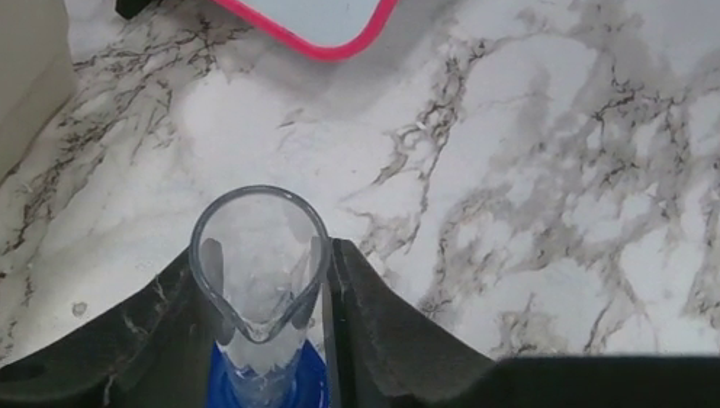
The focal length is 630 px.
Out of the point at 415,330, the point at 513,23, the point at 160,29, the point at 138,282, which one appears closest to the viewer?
the point at 415,330

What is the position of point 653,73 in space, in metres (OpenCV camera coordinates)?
(0.150, -0.067, 0.332)

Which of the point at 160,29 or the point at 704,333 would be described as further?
the point at 160,29

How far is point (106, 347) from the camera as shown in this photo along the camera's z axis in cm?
8.1

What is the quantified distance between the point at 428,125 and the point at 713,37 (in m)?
0.172

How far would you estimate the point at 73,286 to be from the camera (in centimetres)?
24.4

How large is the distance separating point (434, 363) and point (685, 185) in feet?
0.890

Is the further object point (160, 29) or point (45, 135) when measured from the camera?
point (160, 29)

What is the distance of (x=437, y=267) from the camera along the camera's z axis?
0.272 metres

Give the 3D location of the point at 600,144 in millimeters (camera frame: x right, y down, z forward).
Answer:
(114, -29, 310)

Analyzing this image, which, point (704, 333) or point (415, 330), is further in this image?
point (704, 333)

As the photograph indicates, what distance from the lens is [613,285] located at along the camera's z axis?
0.922 feet

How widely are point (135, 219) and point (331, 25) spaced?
117mm

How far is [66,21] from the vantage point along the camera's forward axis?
9.41 inches

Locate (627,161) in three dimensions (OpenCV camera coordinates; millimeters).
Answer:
(126, -20, 308)

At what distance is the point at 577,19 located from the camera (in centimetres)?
34.0

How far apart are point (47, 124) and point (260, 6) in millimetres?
109

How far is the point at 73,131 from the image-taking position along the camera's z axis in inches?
10.67

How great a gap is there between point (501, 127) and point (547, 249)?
0.062m

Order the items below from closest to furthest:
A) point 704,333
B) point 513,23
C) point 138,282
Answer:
point 138,282
point 704,333
point 513,23

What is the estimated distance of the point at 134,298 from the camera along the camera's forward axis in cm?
10.2

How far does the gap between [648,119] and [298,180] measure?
176mm

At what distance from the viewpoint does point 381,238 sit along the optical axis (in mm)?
273
